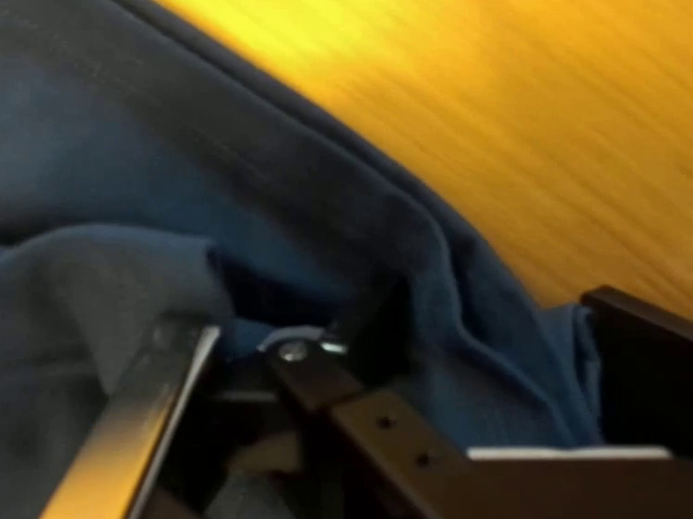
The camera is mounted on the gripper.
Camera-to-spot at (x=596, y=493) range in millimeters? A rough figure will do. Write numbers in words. Eighty-six millimetres
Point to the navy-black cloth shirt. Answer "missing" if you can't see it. (x=56, y=122)
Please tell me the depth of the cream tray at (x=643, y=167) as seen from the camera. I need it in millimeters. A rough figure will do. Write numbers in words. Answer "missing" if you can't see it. missing
